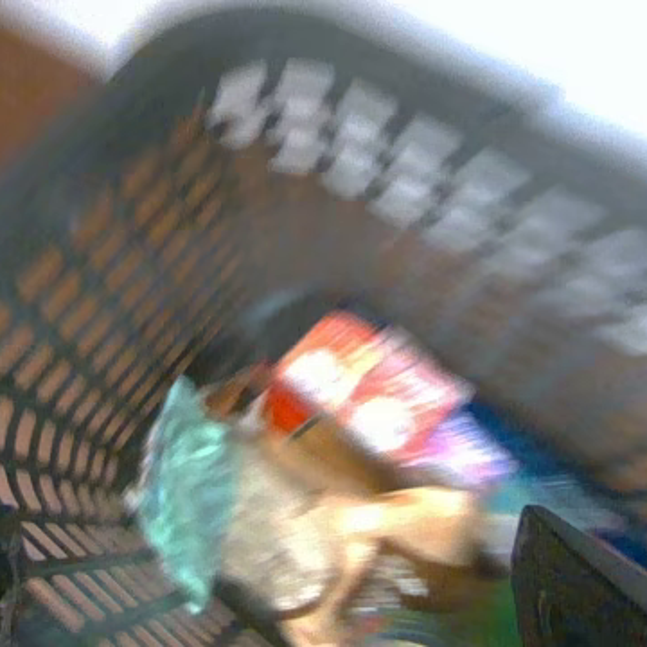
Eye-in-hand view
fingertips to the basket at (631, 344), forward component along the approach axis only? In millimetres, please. 204 millimetres
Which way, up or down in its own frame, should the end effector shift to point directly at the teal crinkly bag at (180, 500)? down
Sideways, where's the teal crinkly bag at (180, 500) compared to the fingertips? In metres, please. 0.066 metres to the left
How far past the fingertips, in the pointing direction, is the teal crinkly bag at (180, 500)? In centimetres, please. 24.3 centimetres
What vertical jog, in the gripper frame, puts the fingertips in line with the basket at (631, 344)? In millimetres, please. 67 millimetres down
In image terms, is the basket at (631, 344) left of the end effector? no
